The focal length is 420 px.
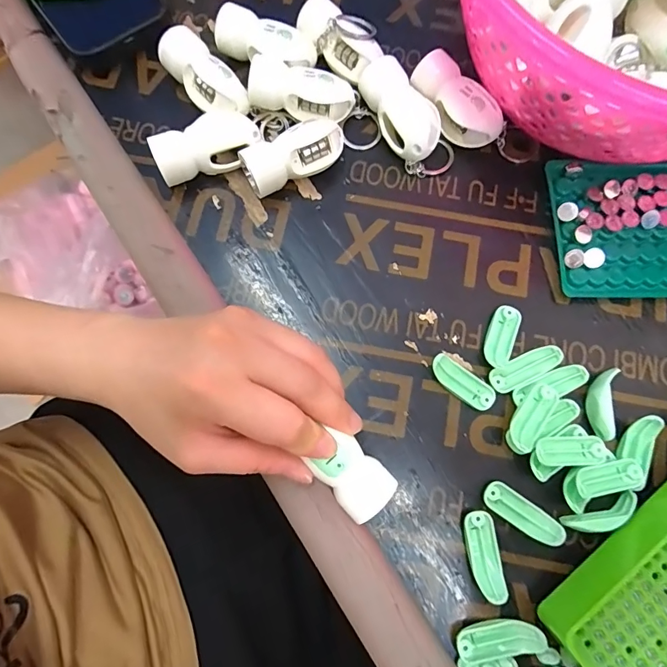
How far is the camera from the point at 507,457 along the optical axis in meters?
0.239

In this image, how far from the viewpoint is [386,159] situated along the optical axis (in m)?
0.284

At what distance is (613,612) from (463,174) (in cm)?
26.2

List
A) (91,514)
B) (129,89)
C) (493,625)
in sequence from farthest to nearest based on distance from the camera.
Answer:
(129,89), (91,514), (493,625)

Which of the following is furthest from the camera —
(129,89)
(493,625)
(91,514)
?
(129,89)

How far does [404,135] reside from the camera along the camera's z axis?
26.5cm

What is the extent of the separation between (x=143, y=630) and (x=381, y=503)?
166 mm

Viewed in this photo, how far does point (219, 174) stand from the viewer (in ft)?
0.905

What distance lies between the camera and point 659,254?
0.265m

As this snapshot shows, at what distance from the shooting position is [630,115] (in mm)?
204

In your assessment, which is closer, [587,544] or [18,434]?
[587,544]

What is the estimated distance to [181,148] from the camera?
0.846 feet

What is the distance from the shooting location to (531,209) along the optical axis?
27.7 cm

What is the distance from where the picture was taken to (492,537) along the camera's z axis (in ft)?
0.728

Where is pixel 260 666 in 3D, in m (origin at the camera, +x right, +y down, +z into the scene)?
(-0.050, 0.229, 0.289)

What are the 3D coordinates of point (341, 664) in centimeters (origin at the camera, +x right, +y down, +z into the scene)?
(0.6, 25.0, 31.7)

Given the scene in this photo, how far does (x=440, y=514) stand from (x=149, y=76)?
1.136ft

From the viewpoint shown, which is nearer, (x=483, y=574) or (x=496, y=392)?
(x=483, y=574)

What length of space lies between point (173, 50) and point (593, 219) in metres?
0.289

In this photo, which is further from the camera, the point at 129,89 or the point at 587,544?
the point at 129,89

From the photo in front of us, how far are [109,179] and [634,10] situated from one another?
0.318m

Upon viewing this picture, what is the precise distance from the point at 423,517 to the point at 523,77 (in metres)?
0.245

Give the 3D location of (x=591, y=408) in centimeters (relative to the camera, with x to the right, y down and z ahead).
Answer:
(14.6, 4.3, 23.9)
